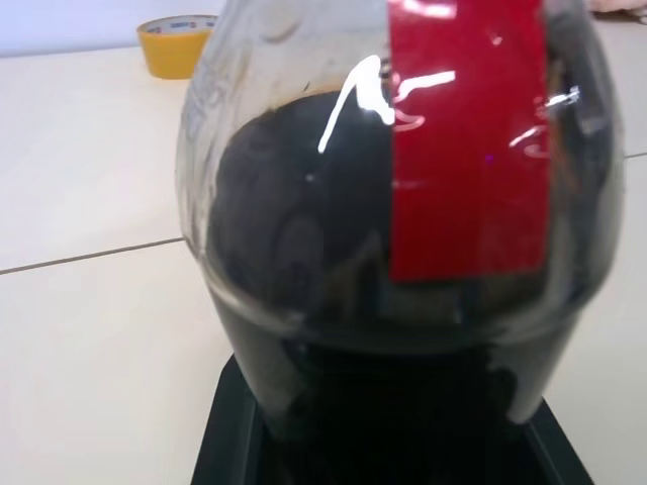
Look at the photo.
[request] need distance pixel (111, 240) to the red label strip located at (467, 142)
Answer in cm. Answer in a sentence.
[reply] The distance from pixel (111, 240) to the red label strip located at (467, 142) is 17.5 cm.
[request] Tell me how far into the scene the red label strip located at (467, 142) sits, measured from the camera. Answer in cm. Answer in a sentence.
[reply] Seen from the camera, the red label strip located at (467, 142) lies at a depth of 13.0 cm.
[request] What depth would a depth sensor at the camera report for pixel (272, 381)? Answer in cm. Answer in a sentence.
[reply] The camera depth at pixel (272, 381) is 6.8 cm.
